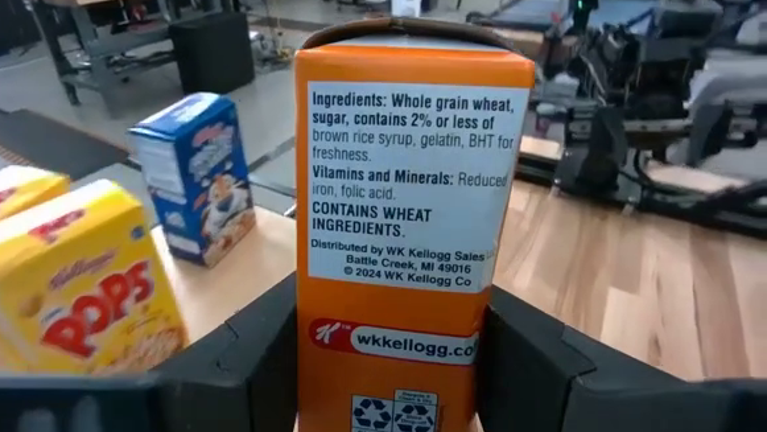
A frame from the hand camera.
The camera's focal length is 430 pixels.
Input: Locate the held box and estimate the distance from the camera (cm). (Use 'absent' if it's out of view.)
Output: x=405, y=201, 7.5 cm
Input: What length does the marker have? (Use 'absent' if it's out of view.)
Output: absent
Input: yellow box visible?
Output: Yes
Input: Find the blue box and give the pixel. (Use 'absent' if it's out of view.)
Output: x=193, y=173
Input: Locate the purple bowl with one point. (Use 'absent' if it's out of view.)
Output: absent
